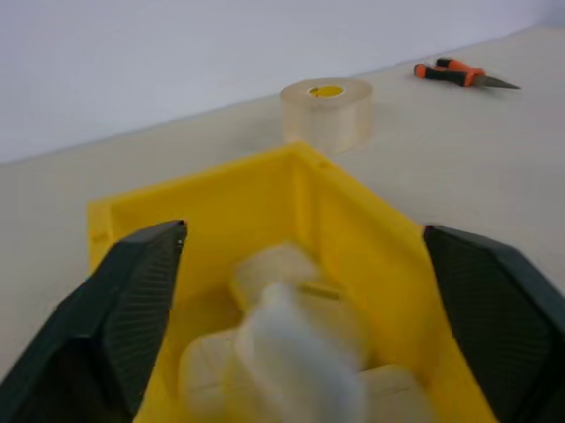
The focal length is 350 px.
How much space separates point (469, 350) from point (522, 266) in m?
0.025

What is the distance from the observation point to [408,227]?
138 mm

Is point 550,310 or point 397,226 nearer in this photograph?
point 550,310

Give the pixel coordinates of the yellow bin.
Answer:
[352, 220]

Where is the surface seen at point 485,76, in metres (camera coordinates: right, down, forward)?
(0.292, -0.196, 0.493)

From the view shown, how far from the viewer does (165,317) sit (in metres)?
0.084

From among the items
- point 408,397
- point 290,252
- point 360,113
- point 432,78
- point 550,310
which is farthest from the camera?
point 432,78

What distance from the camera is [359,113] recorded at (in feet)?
1.272

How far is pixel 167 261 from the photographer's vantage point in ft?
0.281

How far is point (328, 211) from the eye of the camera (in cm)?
19.5

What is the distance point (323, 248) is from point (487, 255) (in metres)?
0.148

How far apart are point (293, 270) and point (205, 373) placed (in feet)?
0.224

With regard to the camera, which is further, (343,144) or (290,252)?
(343,144)

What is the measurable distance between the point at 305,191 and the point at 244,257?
0.201 feet

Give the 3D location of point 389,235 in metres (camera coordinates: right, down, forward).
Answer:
(0.045, 0.010, 0.145)

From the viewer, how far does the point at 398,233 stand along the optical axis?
0.140m

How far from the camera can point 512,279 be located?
0.065 m

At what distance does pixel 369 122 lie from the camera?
0.410 m
